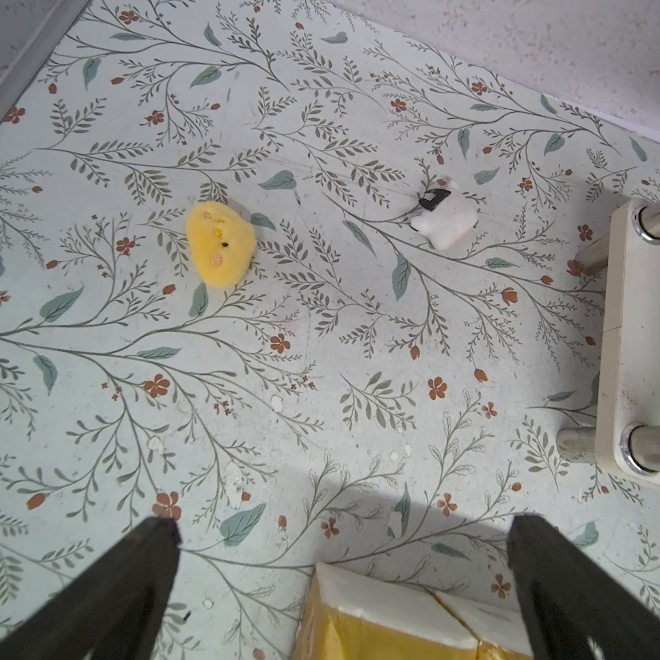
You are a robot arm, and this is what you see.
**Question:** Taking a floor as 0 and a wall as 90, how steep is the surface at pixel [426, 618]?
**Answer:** Approximately 90°

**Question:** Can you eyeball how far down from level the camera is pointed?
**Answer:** Approximately 74°

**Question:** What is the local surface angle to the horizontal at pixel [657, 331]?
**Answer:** Approximately 3°

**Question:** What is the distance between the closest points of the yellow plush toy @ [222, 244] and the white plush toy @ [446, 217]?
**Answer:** Approximately 126 millimeters

